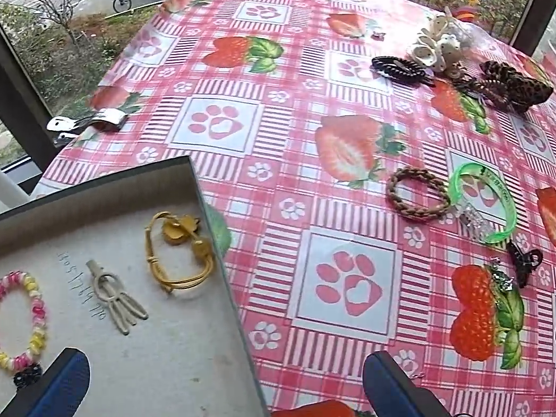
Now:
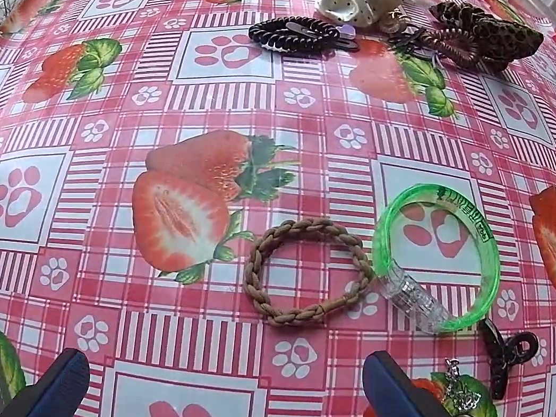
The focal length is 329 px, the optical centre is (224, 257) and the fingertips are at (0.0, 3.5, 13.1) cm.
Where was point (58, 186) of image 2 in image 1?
[256, 122]
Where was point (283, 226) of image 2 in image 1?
[405, 168]
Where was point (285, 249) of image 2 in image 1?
[405, 181]
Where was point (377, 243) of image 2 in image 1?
[452, 188]
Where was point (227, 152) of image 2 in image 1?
[369, 127]
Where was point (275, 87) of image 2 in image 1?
[390, 98]
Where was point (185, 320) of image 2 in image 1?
[355, 207]
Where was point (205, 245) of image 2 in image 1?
[363, 171]
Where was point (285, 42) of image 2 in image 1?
[394, 73]
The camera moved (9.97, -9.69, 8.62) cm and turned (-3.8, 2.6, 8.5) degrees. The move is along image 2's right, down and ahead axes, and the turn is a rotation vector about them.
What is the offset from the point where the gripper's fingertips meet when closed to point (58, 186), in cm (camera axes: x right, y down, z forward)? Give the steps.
Same point in image 1: (256, 122)
Lens distortion: too large to triangulate
Depth by eye ≈ 18.2 cm
Right of the camera ≈ -10.3 cm
Down from the camera ≈ -4.4 cm
From the fingertips = (right, down, depth) - fingertips = (-10.3, -4.4, 18.2) - (0.0, 3.5, 13.1) = (-10.3, -7.9, 5.1) cm
Between the fingers? no
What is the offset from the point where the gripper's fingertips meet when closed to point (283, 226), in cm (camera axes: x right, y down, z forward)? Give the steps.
Same point in image 1: (405, 168)
Lens distortion: too large to triangulate
Depth by eye ≈ 15.2 cm
Right of the camera = (x - centre x) × depth / focal length = (283 - 224) × 15.2 / 329 = 2.7 cm
Down from the camera = (y - centre y) × depth / focal length = (226 - 257) × 15.2 / 329 = -1.4 cm
From the fingertips = (right, down, depth) - fingertips = (2.7, -1.4, 15.2) - (0.0, 3.5, 13.1) = (2.7, -4.9, 2.1) cm
Between the fingers? no
